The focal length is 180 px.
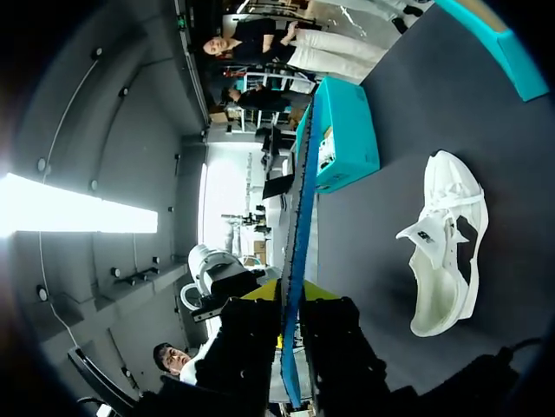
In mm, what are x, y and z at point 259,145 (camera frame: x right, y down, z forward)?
(-811, -1767, 4438)

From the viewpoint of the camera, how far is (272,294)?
89mm

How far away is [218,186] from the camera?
14.149ft

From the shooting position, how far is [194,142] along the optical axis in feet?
14.306

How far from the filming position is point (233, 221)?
166.8 centimetres

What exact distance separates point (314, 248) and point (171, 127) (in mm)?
4697

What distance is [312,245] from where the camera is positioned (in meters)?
0.968

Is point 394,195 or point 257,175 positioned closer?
point 394,195

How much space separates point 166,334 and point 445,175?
5116 millimetres

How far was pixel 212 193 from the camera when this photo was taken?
429.2 centimetres

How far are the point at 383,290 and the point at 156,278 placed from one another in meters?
3.750

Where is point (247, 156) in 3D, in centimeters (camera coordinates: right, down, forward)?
(-111.6, -146.3, 442.6)

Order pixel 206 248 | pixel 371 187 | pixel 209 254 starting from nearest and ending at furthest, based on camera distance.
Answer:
pixel 209 254 → pixel 206 248 → pixel 371 187

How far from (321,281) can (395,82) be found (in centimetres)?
84.3

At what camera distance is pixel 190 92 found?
9.599 feet

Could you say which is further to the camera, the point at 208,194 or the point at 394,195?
the point at 208,194

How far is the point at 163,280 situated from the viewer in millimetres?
2887
